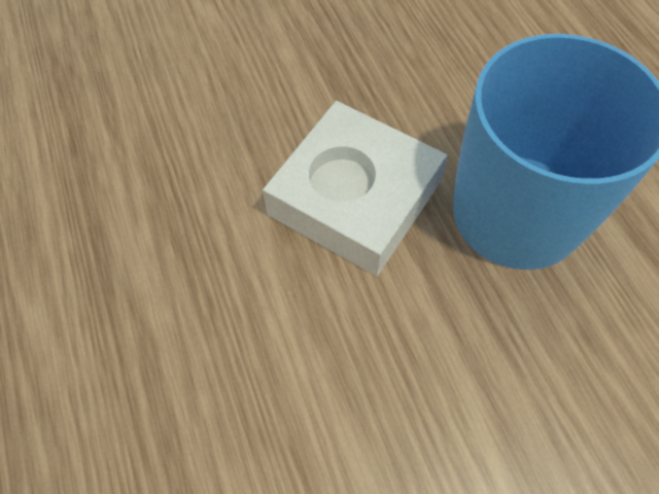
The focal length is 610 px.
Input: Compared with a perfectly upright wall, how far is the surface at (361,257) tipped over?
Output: 0°
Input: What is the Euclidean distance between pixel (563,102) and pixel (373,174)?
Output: 10.7 cm
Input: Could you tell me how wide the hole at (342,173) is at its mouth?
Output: 3.7 cm
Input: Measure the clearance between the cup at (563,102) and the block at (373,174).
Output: 0.8 cm
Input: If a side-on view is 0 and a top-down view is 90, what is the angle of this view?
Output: 62°
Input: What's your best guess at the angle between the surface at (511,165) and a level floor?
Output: 90°
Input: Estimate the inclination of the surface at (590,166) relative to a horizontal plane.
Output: 85°
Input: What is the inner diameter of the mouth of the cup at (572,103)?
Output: 8.0 cm
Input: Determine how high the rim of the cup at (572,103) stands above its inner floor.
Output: 8.8 cm
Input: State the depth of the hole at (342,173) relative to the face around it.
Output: 1.2 cm
